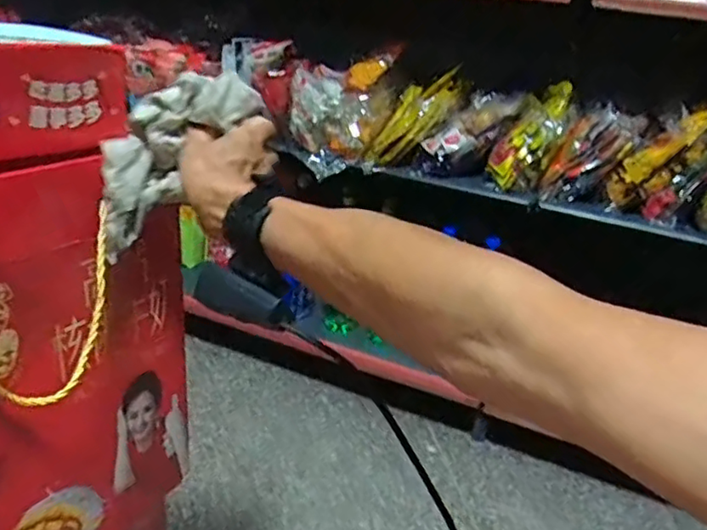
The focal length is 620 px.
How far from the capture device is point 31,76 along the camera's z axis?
0.46m

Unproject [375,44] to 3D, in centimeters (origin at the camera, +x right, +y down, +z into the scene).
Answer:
(5.0, -51.1, 144.6)

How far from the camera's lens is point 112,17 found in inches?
68.15

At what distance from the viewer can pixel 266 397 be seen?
1512 millimetres

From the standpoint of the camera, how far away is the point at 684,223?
118.4cm

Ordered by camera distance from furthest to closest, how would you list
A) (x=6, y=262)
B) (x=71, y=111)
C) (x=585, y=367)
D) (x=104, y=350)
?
(x=104, y=350) > (x=71, y=111) > (x=6, y=262) > (x=585, y=367)

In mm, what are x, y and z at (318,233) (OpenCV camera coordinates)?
(-22, -19, 381)

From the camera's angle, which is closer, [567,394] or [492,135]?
[567,394]

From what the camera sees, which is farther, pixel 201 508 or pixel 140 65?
pixel 140 65

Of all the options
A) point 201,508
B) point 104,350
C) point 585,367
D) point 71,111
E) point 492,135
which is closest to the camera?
point 585,367

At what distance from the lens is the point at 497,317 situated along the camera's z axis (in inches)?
11.10

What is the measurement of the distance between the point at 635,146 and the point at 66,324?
1.05 meters

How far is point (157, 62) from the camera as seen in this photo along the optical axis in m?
1.56

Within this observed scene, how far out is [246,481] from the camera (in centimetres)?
125.9

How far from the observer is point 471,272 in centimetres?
29.7

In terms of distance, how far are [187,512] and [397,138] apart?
870 millimetres

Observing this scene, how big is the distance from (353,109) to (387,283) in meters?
1.07

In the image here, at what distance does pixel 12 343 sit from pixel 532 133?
1.01 m

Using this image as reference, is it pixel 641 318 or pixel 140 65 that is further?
pixel 140 65

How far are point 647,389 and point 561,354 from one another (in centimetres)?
3.6

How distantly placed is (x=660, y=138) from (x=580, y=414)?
1.09 meters

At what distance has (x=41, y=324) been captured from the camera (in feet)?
1.59

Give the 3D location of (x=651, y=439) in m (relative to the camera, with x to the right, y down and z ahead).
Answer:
(0.106, 0.062, 0.222)
